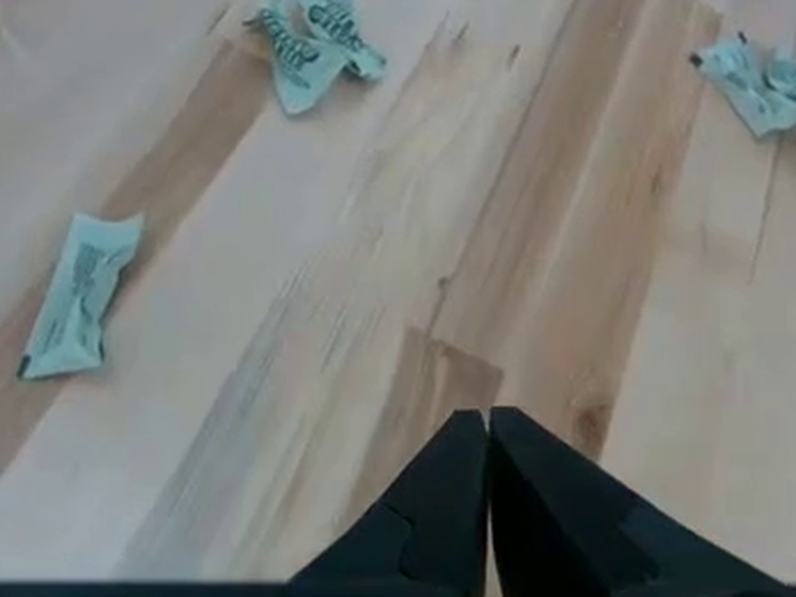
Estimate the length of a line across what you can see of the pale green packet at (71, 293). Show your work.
Physical span ≈ 1.9 cm
Edges: (49, 286), (105, 305)
Apparent span = √((105 − 49)² + (305 − 286)²) = 59 px
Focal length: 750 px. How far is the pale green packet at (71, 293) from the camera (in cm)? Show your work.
Distance from the camera = focal length × physical span ÷ apparent span = 750 × 1.9 ÷ 59 = 24.2 cm
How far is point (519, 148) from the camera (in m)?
0.327
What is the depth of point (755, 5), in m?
0.421
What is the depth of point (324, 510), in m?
0.238
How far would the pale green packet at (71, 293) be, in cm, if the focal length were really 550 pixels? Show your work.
Distance from the camera = focal length × physical span ÷ apparent span = 550 × 1.9 ÷ 59 = 17.7 cm
